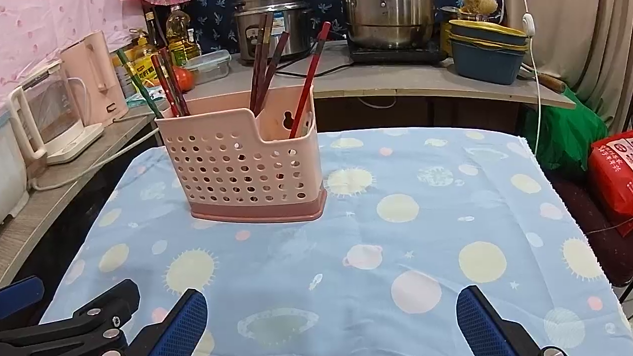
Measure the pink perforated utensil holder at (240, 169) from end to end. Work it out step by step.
Actual size ~ 16.1 cm
Opposite edges: (232, 93), (250, 222)
Apparent size = sqrt((250 - 232)**2 + (222 - 93)**2) = 130 px
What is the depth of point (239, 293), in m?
0.295
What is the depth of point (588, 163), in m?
0.716
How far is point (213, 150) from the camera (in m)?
0.323
